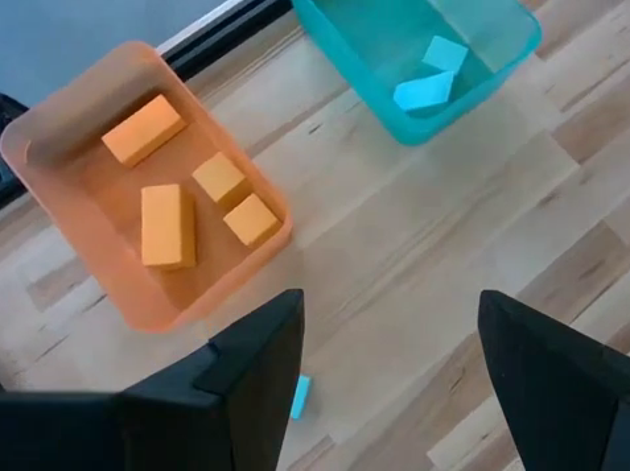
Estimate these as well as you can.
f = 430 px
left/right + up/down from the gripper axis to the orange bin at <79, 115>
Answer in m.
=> left by 0.227 and up by 0.032
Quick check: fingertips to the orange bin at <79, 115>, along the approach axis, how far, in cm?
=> 24.2
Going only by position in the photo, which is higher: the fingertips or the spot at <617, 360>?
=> the fingertips
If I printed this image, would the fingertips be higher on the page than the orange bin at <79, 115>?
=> no
